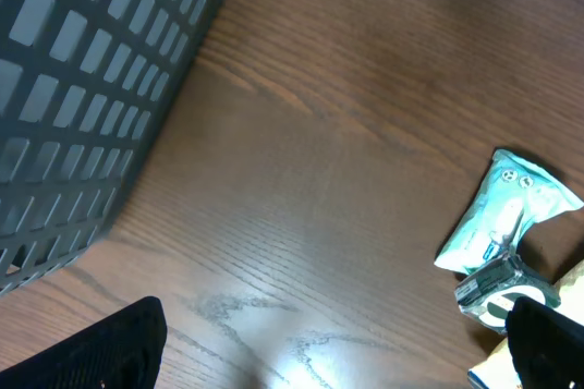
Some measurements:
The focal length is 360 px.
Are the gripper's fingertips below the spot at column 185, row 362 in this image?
No.
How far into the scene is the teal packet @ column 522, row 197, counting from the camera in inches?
From the lens, the teal packet @ column 522, row 197 is about 12.2 inches away.
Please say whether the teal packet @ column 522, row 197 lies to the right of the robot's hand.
Yes
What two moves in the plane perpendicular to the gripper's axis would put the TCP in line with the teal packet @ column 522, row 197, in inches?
The alignment correction needed for the teal packet @ column 522, row 197 in the tool frame is 6.6 inches right and 2.7 inches down.
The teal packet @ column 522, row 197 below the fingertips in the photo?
No.
